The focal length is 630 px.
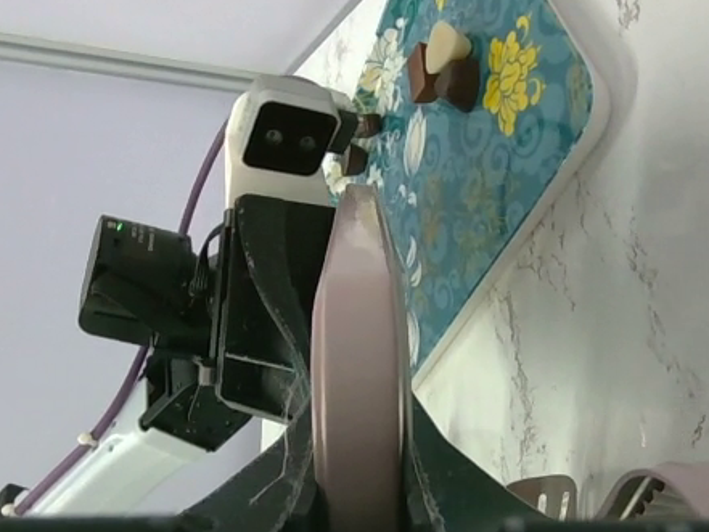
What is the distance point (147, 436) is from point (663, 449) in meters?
0.31

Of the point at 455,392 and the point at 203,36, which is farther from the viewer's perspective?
the point at 203,36

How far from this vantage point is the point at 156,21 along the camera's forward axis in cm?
79.8

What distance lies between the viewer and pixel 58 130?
0.93m

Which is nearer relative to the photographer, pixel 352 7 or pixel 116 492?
pixel 116 492

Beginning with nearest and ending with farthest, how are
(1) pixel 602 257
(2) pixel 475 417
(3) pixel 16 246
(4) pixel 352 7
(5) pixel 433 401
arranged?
(1) pixel 602 257
(2) pixel 475 417
(5) pixel 433 401
(4) pixel 352 7
(3) pixel 16 246

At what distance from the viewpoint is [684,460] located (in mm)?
226

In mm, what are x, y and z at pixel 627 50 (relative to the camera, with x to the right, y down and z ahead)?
(117, -91, 270)

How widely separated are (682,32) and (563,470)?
194 mm

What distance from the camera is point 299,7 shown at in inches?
27.55

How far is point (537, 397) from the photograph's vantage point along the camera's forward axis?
312mm

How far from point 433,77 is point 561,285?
0.591 feet

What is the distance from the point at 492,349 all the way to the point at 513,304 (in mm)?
33

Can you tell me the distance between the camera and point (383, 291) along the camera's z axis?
0.10 metres

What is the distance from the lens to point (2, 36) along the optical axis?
0.88m

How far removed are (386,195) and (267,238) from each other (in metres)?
0.23

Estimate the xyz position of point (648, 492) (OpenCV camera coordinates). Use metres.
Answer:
(0.090, 0.069, 0.184)

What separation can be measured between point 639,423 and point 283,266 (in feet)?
0.54

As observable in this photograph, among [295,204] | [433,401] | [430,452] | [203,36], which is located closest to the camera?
[430,452]

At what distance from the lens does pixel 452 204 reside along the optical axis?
402 millimetres

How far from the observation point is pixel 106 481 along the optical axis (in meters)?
0.43

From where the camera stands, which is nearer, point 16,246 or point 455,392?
point 455,392

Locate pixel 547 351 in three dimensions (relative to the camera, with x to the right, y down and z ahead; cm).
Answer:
(9.6, 4.3, 30.8)
